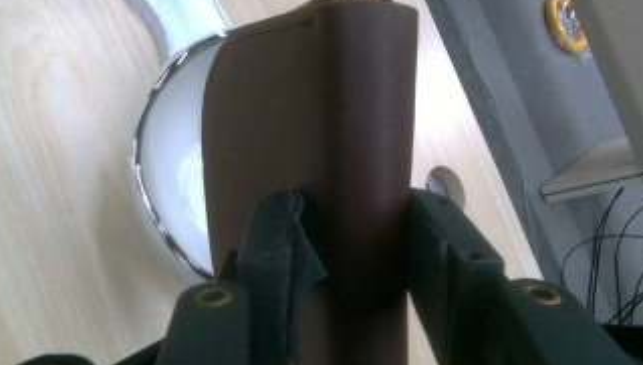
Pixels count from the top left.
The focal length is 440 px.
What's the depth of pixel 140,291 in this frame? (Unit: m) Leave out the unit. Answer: 0.236
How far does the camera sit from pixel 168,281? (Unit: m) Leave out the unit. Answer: 0.245
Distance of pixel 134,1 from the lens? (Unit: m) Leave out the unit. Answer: 0.270
